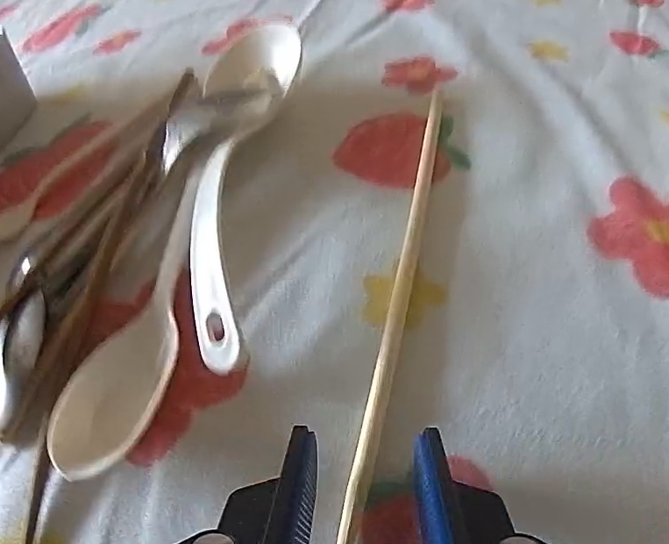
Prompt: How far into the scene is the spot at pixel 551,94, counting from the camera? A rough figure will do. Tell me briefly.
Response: The spot at pixel 551,94 is at a depth of 23 cm.

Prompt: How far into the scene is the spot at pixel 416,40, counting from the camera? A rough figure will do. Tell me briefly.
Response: The spot at pixel 416,40 is at a depth of 27 cm.

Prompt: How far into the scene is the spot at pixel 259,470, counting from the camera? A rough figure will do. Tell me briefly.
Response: The spot at pixel 259,470 is at a depth of 14 cm.

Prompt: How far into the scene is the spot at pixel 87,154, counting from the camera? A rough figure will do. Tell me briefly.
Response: The spot at pixel 87,154 is at a depth of 23 cm.

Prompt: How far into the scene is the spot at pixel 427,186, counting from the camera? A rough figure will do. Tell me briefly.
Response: The spot at pixel 427,186 is at a depth of 19 cm.

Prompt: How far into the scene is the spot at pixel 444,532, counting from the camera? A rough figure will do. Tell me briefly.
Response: The spot at pixel 444,532 is at a depth of 8 cm.

